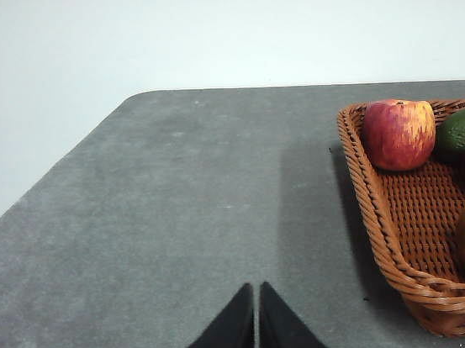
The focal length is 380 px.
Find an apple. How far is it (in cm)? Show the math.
Position in the image: (398, 126)
Opposite edges: (398, 100), (398, 170)
Size in the image = 170 - 100 = 70 px
Actual size ≈ 6.7 cm
Depth = focal length · actual size / size in the image = 380 · 6.7 / 70 = 36.4 cm
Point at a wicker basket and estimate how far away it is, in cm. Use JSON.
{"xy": [410, 209], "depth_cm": 33.9}
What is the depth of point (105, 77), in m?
0.704
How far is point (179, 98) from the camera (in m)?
0.690
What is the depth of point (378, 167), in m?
0.388
